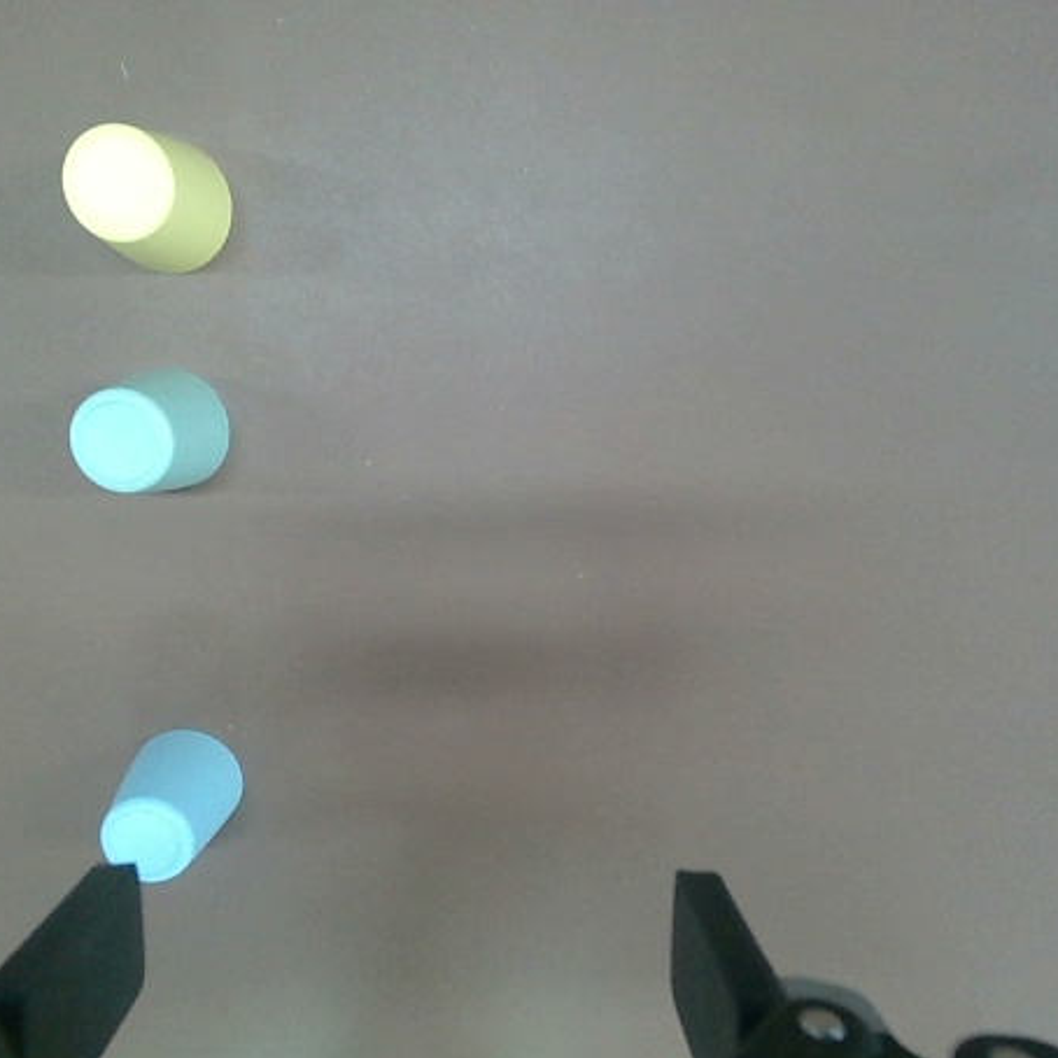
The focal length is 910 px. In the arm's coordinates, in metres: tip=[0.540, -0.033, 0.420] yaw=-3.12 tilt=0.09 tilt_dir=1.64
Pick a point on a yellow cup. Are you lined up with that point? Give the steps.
Yellow cup: at (147, 192)
Where the gripper would land: (449, 521)
Offset right in the image ≈ -0.149 m
Offset up in the image ≈ 0.185 m
Image right, in the arm's axes = (cos(yaw), sin(yaw)) = (cos(-3.12), sin(-3.12)) = (-1.000, -0.022)
Image up, in the arm's axes = (-sin(yaw), cos(yaw)) = (0.022, -1.000)
Move = offset right * image right + offset up * image up = -0.149 * (-1.000, -0.022) + 0.185 * (0.022, -1.000) = (0.153, -0.182) m
Goal = tip + move = (0.540, -0.033) + (0.153, -0.182) = (0.693, -0.215) m
Length of the move = sqrt(0.153^2 + (-0.182)^2) = 0.238 m
Lined up (within 0.02 m)? 0.238 >= 0.02, so no
